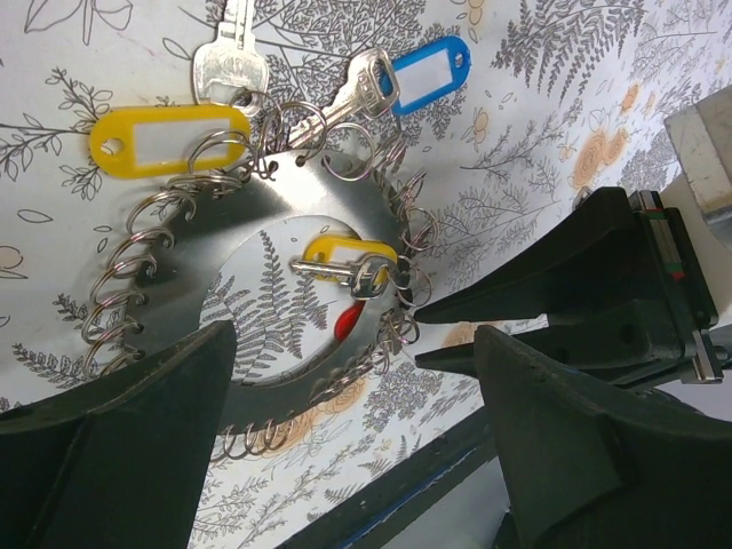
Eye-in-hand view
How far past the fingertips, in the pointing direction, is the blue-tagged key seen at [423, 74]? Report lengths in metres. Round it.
approx. 0.11 metres
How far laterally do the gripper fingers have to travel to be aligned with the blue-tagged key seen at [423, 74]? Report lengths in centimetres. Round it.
3 centimetres right
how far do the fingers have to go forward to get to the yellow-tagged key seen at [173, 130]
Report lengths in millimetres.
approx. 41 millimetres
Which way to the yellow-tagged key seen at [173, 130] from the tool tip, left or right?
left
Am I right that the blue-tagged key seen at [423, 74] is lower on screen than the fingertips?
no
